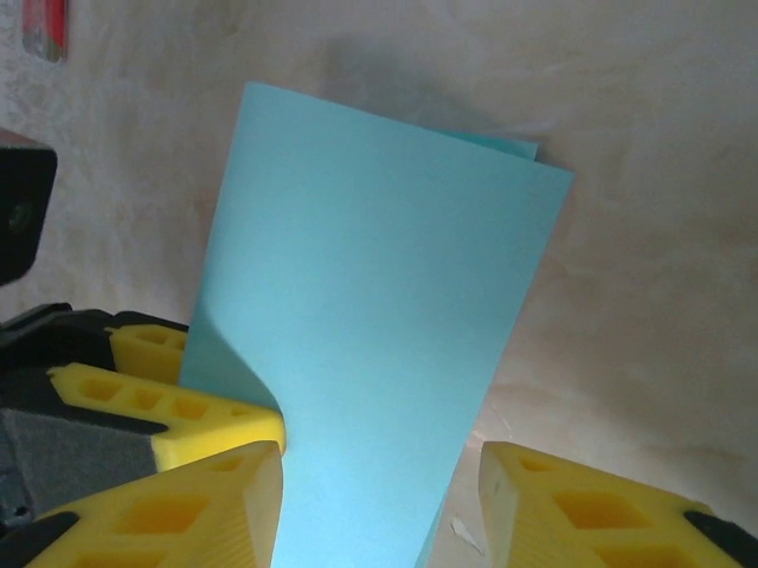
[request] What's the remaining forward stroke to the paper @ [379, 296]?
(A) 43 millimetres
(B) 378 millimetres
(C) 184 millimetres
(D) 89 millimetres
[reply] A
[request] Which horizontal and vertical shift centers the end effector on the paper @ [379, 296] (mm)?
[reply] Left: 0 millimetres; up: 16 millimetres.
